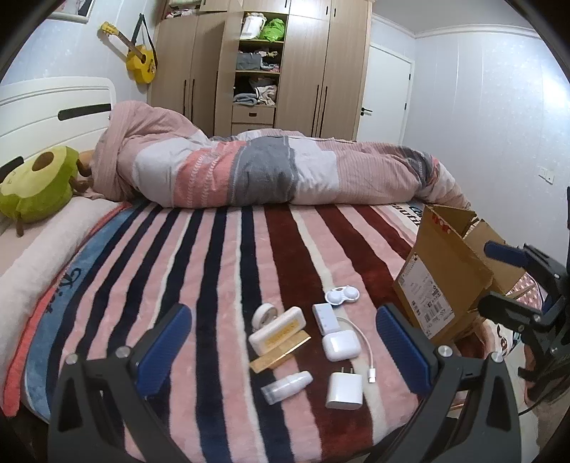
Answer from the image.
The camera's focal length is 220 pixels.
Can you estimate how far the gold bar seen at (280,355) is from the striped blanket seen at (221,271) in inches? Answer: The actual distance between the striped blanket seen at (221,271) and the gold bar seen at (280,355) is close to 7.8 in.
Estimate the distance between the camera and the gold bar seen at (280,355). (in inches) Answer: From the viewpoint of this photo, the gold bar seen at (280,355) is 10.0 in away.
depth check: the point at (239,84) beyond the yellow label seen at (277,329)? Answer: yes
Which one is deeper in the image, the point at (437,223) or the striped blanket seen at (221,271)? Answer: Between the point at (437,223) and the striped blanket seen at (221,271), the one that lies farther from the camera is the striped blanket seen at (221,271).
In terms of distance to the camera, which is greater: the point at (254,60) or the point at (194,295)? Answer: For the point at (254,60) versus the point at (194,295), the deeper object is the point at (254,60).
